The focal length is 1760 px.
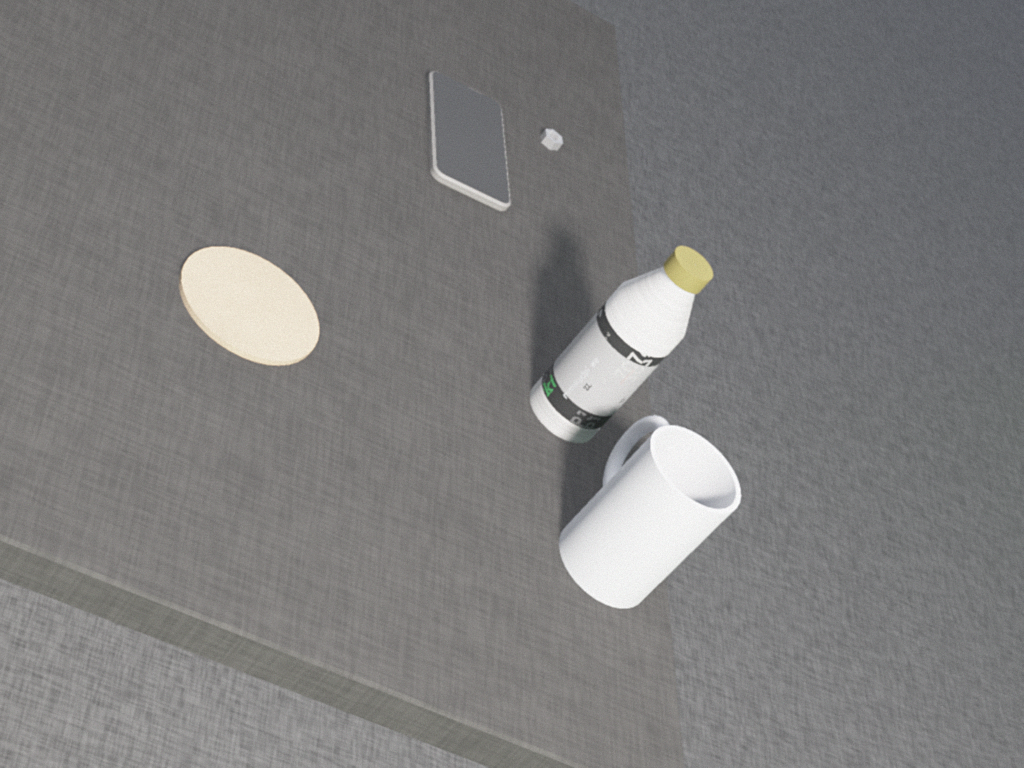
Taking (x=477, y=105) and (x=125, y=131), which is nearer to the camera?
(x=125, y=131)

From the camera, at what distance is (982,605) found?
2.727 meters

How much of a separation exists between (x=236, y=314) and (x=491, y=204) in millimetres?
317

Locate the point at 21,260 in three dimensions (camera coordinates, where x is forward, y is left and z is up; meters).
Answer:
(1.015, 0.283, 0.071)

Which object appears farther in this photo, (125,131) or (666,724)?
(125,131)

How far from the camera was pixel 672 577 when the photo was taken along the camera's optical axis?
7.622ft

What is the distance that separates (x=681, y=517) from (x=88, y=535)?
1.160 feet

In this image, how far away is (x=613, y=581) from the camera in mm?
1094

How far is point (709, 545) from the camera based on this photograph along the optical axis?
242.0cm

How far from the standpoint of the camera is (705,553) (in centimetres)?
240.2

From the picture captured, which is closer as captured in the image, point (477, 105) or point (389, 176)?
point (389, 176)

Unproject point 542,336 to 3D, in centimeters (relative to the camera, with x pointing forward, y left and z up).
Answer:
(127.0, -2.2, 3.4)

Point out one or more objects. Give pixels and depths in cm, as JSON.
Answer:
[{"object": "coaster", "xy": [248, 306], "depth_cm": 109.7}, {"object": "nut", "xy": [551, 139], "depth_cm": 146.0}]

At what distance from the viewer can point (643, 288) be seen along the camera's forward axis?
114.2cm

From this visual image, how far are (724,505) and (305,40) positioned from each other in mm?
523

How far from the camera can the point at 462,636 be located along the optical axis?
1.013 meters

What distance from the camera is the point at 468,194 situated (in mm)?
1339

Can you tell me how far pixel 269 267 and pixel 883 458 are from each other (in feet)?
6.221
